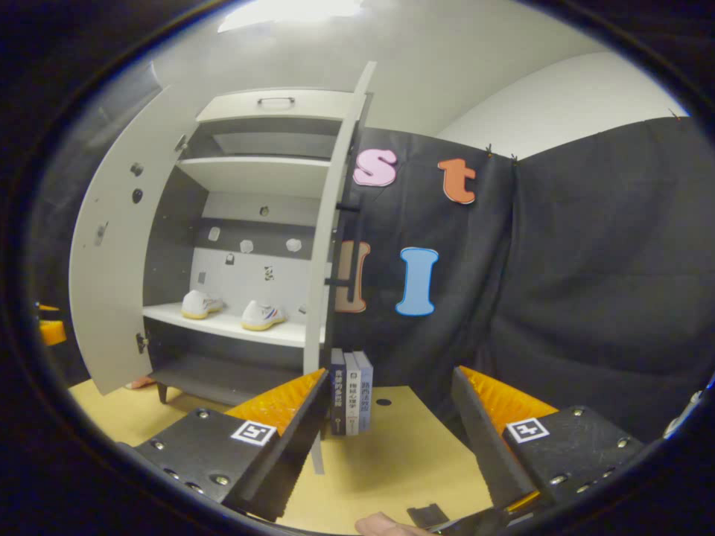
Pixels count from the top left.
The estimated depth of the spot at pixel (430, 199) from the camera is 97.4cm.
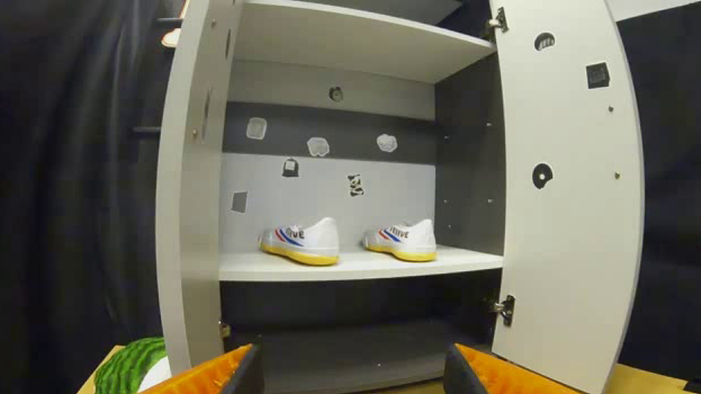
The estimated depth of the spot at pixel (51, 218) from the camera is 63.8cm.
